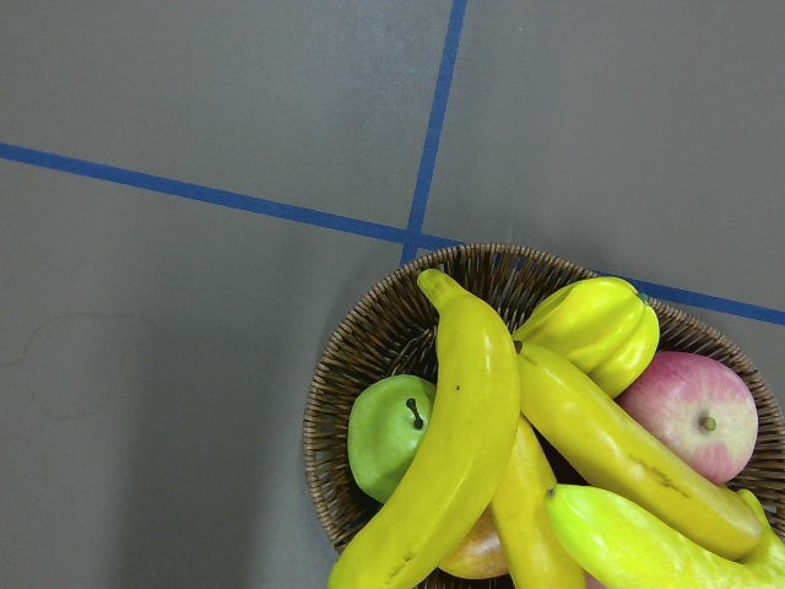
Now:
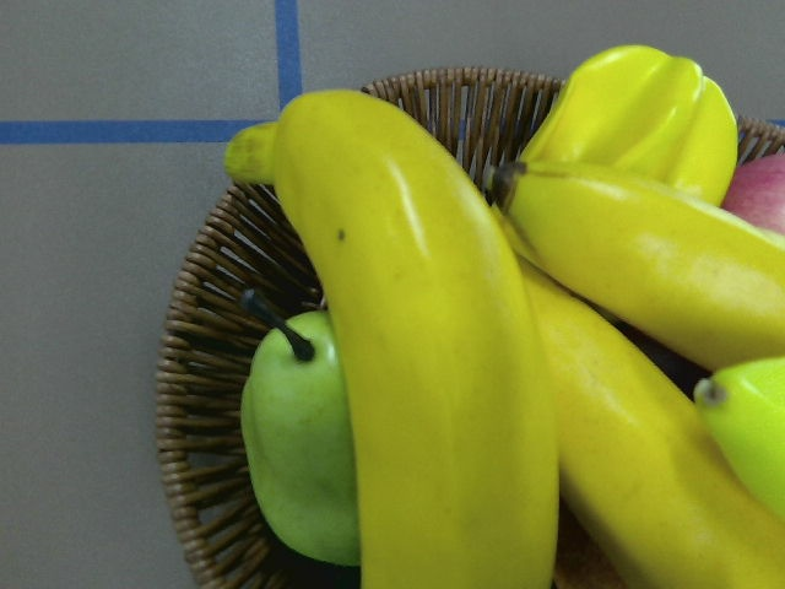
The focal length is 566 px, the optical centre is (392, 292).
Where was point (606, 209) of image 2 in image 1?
[549, 386]
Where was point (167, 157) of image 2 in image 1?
[335, 239]
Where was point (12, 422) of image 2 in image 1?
[225, 371]
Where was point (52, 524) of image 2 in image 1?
[234, 430]
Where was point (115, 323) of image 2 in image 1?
[287, 332]
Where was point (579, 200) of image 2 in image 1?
[538, 377]
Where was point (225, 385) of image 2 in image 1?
[341, 391]
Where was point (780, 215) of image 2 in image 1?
[661, 400]
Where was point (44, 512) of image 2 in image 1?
[232, 422]
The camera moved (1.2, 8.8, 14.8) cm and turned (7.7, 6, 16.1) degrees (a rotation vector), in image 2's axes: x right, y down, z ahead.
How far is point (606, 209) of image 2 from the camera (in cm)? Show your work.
In image 1: (549, 386)
Lens distortion: small
With the camera's turn undone = (549, 386) rotated by (-7.7, -6, -16.1) degrees = (521, 422)
Shift in y = 422 − 209 = 213 px
Pixels from centre = 422 − 292 = 130 px
Depth = (focal length × move down − pixels from centre × move ahead) / shift = (566 × 8.8 − 130 × 14.8) / 213 = (4980.8 − 1924) / 213 = 3056.8 / 213 = 14.4 cm
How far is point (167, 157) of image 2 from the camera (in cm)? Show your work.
In image 1: (335, 239)
Lens distortion: small
With the camera's turn undone = (335, 239) rotated by (-7.7, -6, -16.1) degrees = (273, 341)
Shift in y = 341 − 157 = 184 px
Pixels from centre = 341 − 292 = 49 px
Depth = (focal length × move down − pixels from centre × move ahead) / shift = (566 × 8.8 − 49 × 14.8) / 184 = (4980.8 − 725.2) / 184 = 4255.6 / 184 = 23.1 cm
